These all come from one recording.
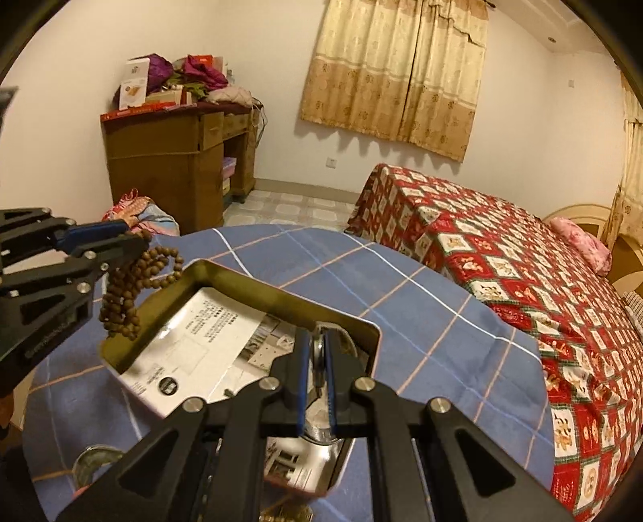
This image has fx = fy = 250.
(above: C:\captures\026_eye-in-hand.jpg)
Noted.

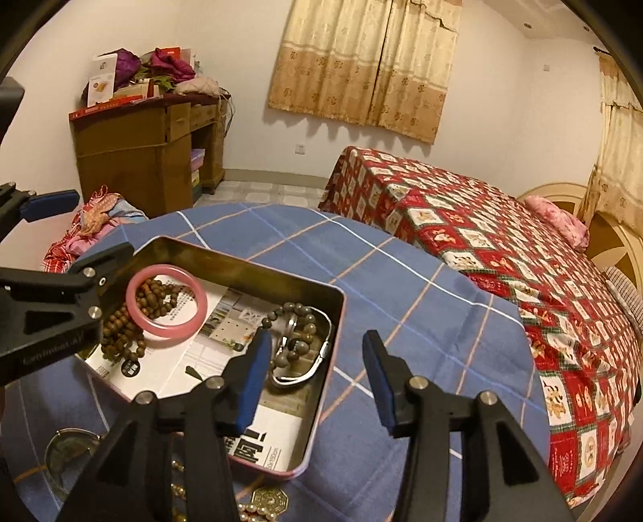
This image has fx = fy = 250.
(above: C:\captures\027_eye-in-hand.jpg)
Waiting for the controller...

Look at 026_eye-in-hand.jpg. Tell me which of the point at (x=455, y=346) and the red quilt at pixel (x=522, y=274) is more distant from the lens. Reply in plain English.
That's the red quilt at pixel (x=522, y=274).

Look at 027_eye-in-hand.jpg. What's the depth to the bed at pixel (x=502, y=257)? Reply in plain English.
I'd estimate 41.5 centimetres.

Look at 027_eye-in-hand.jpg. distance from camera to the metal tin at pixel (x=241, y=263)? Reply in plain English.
Estimated at 21.4 centimetres.

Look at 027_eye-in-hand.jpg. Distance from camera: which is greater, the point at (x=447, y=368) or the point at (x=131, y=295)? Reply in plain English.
The point at (x=447, y=368) is deeper.

